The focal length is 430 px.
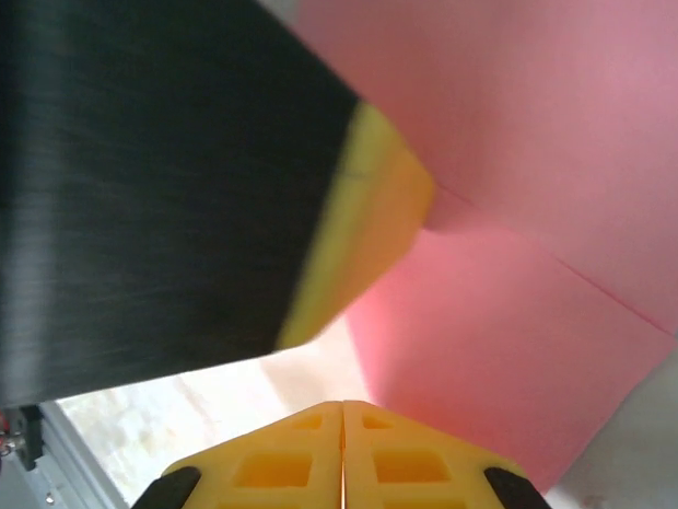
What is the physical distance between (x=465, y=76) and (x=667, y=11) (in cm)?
3.0

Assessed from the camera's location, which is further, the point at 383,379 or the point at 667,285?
the point at 383,379

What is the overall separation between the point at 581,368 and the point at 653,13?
0.058 m

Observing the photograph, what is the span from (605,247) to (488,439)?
1.88 inches

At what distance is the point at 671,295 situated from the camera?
0.067 meters

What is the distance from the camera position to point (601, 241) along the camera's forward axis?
2.80 inches

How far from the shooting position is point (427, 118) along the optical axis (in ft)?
0.279

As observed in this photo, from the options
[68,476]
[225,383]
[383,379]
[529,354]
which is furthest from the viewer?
[68,476]

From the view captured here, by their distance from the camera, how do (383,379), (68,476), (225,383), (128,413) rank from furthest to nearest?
(68,476) → (128,413) → (225,383) → (383,379)

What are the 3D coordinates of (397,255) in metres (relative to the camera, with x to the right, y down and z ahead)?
(0.011, 0.000, 0.080)

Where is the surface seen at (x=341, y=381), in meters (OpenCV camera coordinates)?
(0.001, 0.034, 0.115)

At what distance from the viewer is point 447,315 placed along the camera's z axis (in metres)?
0.091

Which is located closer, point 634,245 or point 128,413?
point 634,245

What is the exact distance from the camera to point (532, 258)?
0.079 m

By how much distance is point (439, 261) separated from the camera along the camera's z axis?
9.0cm

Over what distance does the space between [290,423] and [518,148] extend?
0.211 feet

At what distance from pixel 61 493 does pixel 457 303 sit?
14.13 inches

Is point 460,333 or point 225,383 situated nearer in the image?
point 460,333

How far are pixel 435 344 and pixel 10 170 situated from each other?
3.20 inches

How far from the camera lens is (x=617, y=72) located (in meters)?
0.065

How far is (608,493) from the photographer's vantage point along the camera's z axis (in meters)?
0.079

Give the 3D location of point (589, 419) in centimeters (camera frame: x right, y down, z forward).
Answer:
(4.7, 3.1, 7.8)

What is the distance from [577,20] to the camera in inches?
2.63
